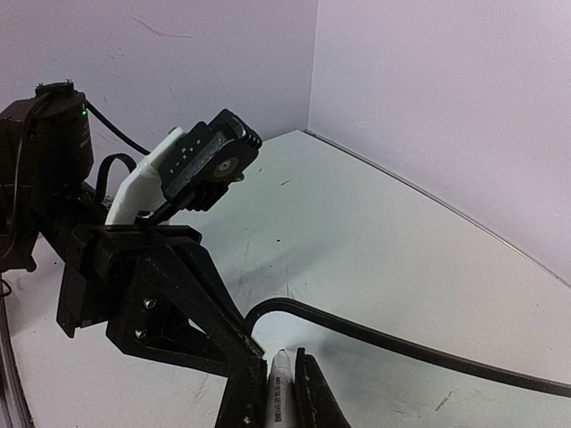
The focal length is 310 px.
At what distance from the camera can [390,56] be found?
535mm

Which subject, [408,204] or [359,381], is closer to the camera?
[359,381]

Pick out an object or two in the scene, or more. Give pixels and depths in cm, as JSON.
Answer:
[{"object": "marker", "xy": [281, 392], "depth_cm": 7.5}]

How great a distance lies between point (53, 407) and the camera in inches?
8.82

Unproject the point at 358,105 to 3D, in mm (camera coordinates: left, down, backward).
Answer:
(-178, -244, -648)

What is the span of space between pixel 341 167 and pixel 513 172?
0.345m

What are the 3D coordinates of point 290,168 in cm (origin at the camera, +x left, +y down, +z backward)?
(-2.3, -9.2, -60.8)

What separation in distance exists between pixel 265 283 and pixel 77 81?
41.1 cm

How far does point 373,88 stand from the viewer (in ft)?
1.968

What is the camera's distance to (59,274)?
365 millimetres

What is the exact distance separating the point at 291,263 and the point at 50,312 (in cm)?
34.1

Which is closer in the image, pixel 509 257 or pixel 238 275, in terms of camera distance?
pixel 238 275

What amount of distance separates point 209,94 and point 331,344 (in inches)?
18.92

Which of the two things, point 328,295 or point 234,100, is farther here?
point 234,100

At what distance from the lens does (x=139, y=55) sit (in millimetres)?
418

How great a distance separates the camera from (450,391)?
0.879 ft

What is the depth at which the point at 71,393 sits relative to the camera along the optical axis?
0.242 m

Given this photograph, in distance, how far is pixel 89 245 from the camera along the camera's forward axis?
0.126 m
